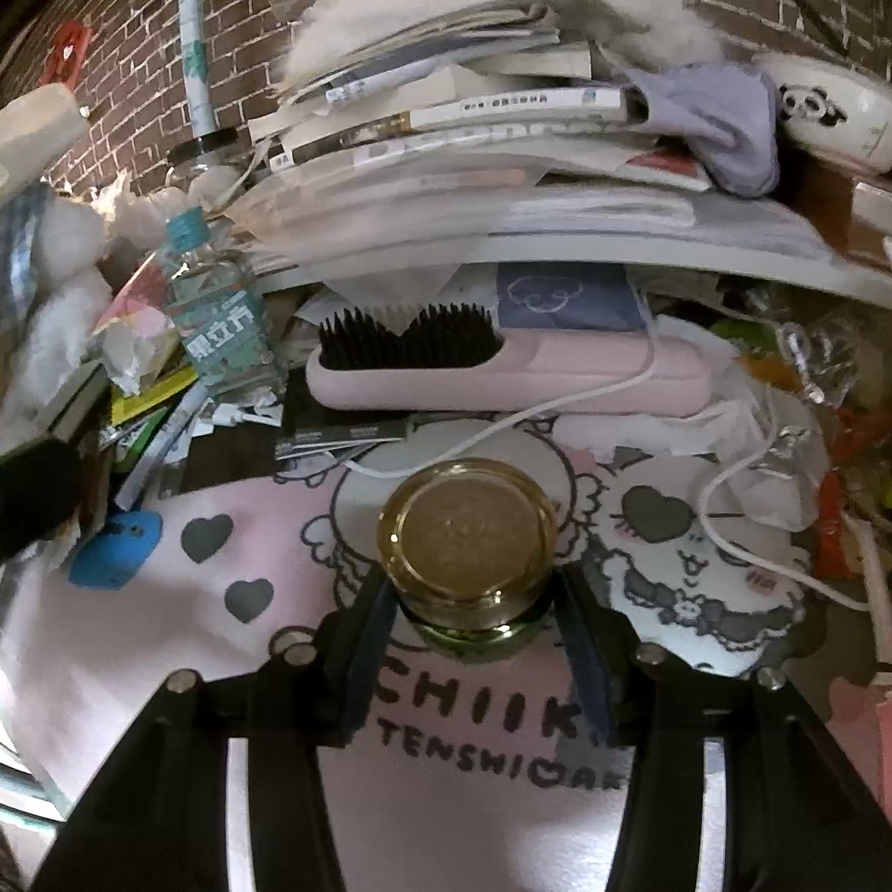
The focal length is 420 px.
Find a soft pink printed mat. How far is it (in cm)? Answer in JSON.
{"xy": [477, 810], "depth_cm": 9.0}
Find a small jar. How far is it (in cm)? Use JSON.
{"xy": [466, 548], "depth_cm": 9.4}
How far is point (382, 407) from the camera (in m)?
0.185
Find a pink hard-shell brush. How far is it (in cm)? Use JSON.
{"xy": [512, 371], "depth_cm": 17.1}
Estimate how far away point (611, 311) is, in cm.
19.2
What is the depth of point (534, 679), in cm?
11.7
